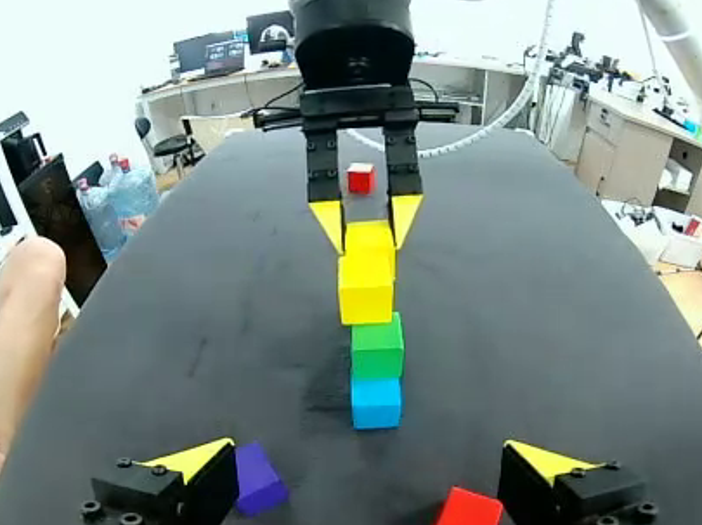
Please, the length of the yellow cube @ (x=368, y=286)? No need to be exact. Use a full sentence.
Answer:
The length of the yellow cube @ (x=368, y=286) is about 4 cm.
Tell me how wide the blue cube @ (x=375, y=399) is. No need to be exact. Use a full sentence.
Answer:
The breadth of the blue cube @ (x=375, y=399) is about 3 cm.
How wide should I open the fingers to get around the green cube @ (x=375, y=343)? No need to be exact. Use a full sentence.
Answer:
Side to side, the width of the green cube @ (x=375, y=343) is about 3 cm.
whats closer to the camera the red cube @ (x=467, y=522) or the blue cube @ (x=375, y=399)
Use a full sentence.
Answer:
Between the red cube @ (x=467, y=522) and the blue cube @ (x=375, y=399), the one closer to the camera is the red cube.
